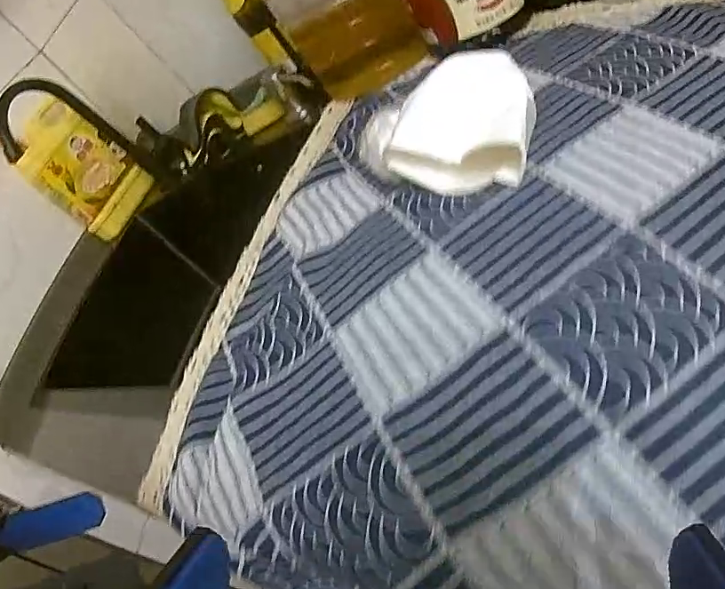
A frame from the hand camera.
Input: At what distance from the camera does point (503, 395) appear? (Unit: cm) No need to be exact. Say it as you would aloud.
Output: twenty-one centimetres
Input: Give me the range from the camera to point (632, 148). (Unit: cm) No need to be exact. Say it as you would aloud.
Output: twenty-six centimetres
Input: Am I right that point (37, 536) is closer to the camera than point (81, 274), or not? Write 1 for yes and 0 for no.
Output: 1
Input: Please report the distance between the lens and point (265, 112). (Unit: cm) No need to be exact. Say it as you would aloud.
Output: sixty-one centimetres
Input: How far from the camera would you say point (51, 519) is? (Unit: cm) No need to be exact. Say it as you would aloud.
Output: twenty-two centimetres
